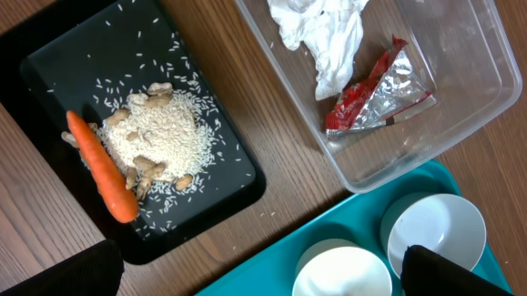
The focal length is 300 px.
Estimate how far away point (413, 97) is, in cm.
32.3
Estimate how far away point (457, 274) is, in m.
0.07
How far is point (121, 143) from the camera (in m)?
0.33
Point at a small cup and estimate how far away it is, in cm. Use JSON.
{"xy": [341, 287], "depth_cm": 38.7}
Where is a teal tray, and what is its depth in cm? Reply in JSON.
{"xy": [250, 291], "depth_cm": 38.7}
